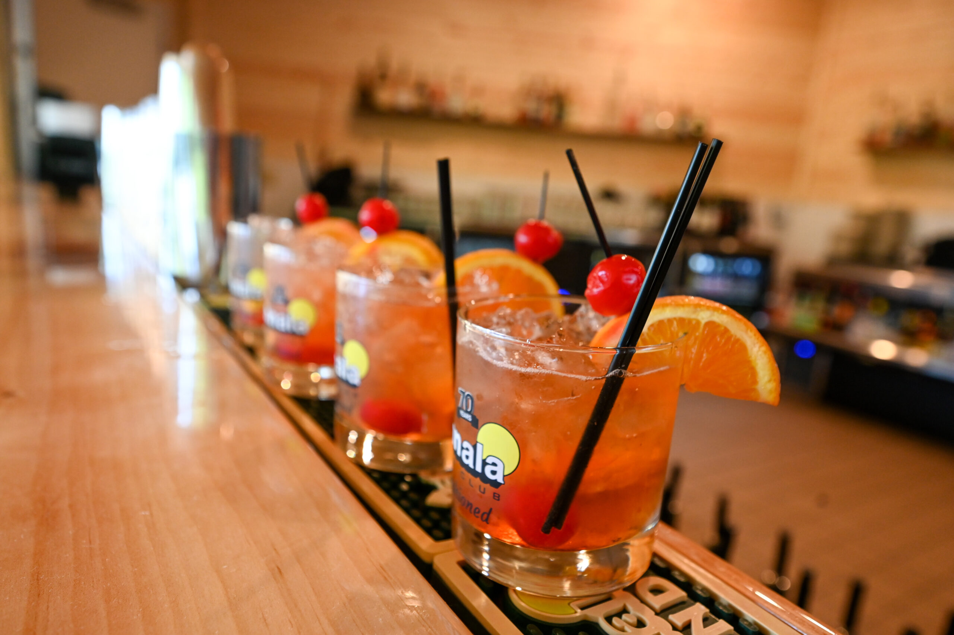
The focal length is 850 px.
Question: Planning a pinch grasp on the maraschino cherry at pixel (538, 233): how wide is it, in m?
Answer: about 0.019 m

Question: How long would the black straw at pixel (632, 331) be if I held it up to a ruler, in m?
Answer: about 0.123 m

Question: The black straw at pixel (632, 331) width, in m?
Answer: about 0.005 m

Question: Would a 0.04 m slot accommodate the glass with yellow logo at pixel (540, 442) widthwise? Answer yes or no.
Answer: no

Question: Ranking the black straw at pixel (632, 331) and the maraschino cherry at pixel (538, 233) by distance from the camera, which comes out farther?
Answer: the maraschino cherry

Question: Need depth of the orange slice garnish at pixel (708, 346) from the camera. Give it in m.
Answer: about 0.275 m

